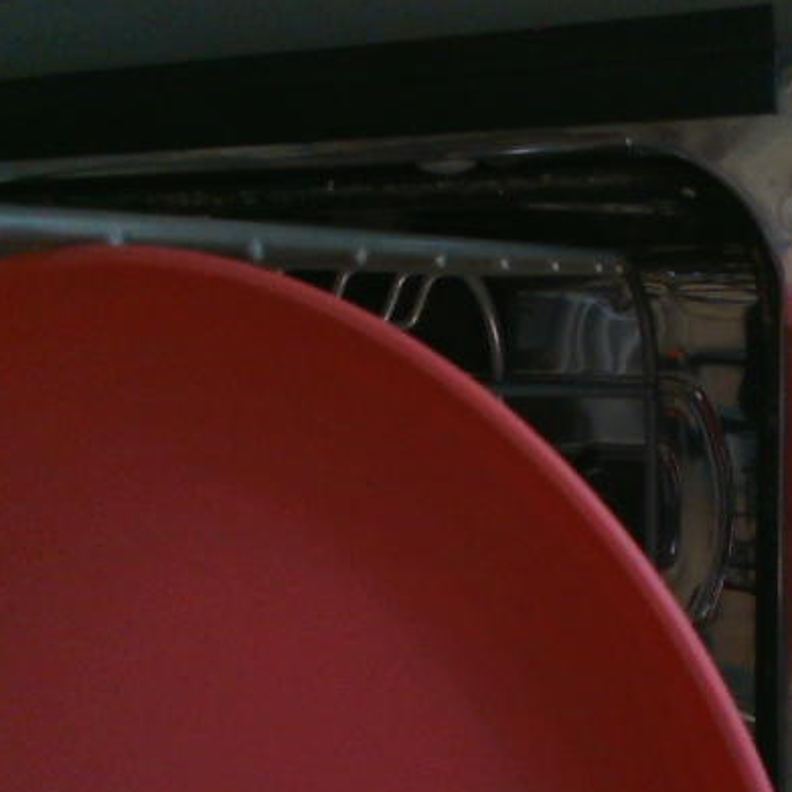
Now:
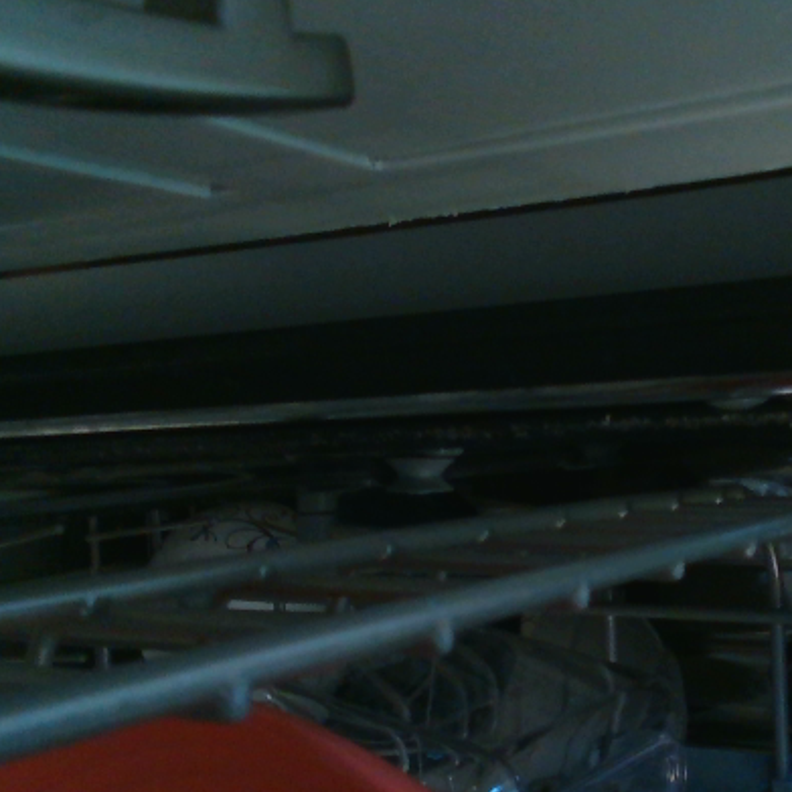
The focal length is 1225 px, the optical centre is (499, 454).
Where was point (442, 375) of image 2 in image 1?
[162, 133]
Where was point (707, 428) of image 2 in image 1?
[425, 195]
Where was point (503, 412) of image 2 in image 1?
[231, 176]
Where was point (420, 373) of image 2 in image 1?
[141, 131]
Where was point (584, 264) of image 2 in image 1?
[292, 16]
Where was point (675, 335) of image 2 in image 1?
[382, 94]
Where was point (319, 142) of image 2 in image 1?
out of view
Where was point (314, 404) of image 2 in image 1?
[39, 162]
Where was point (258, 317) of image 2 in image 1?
out of view
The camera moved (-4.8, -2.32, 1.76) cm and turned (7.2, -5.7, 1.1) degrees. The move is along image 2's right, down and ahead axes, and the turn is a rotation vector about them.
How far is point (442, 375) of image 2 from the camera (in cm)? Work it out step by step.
Same point in image 1: (162, 133)
Lens distortion: small
Corrected for the turn = (162, 133) rotated by (-7.2, 5.7, -1.1) degrees = (292, 303)
Shift in x = 292 − 442 = -150 px
Pixels from centre = 292 − 499 = -207 px
Depth = (focal length × move right − pixels from centre × move ahead) ÷ shift = (1225 × (-4.8) − (-207) × 1.76) ÷ (-150) = (-5880 − (-364.32)) ÷ (-150) = -5515.68 ÷ (-150) = 36.8 cm
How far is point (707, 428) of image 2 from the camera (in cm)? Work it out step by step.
Same point in image 1: (425, 195)
Lens distortion: small
Corrected for the turn = (425, 195) rotated by (-7.2, 5.7, -1.1) degrees = (544, 353)
Shift in x = 544 − 707 = -163 px
Pixels from centre = 544 − 499 = 45 px
Depth = (focal length × move right − pixels from centre × move ahead) ÷ shift = (1225 × (-4.8) − 45 × 1.76) ÷ (-163) = (-5880 − 79.2) ÷ (-163) = -5959.2 ÷ (-163) = 36.6 cm
